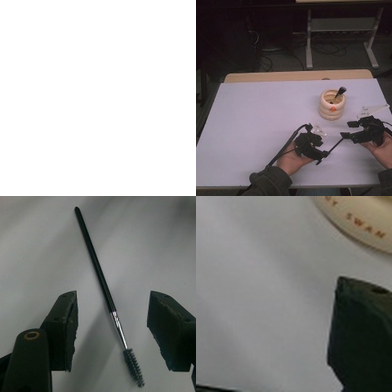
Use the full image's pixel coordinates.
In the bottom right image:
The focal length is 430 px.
depth of the spot at pixel x=240, y=318 (mm):
186
camera depth of the spot at pixel x=273, y=289 (mm):
193
the spot at pixel x=377, y=304 depth (mm):
91
